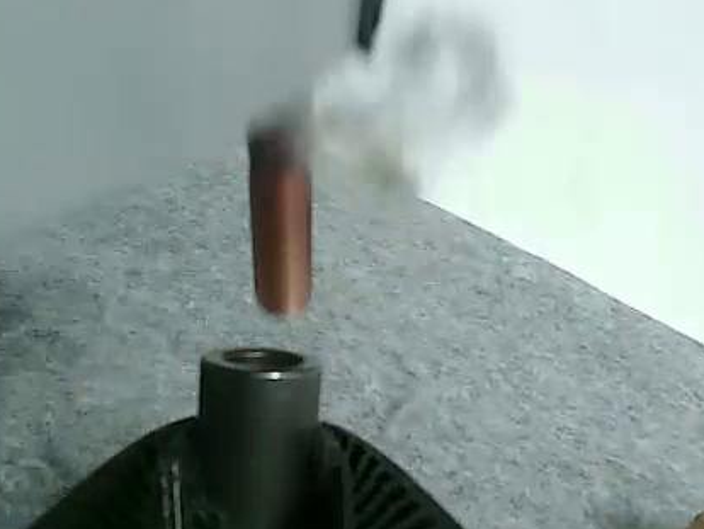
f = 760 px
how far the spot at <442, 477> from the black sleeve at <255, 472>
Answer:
19.3 cm
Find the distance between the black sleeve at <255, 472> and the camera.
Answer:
11.1 cm
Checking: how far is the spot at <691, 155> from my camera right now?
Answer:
41.7 cm
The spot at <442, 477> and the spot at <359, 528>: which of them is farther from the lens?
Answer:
the spot at <442, 477>
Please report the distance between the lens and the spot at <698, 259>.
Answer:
43.5 cm
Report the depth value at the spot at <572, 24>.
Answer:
41.7 cm
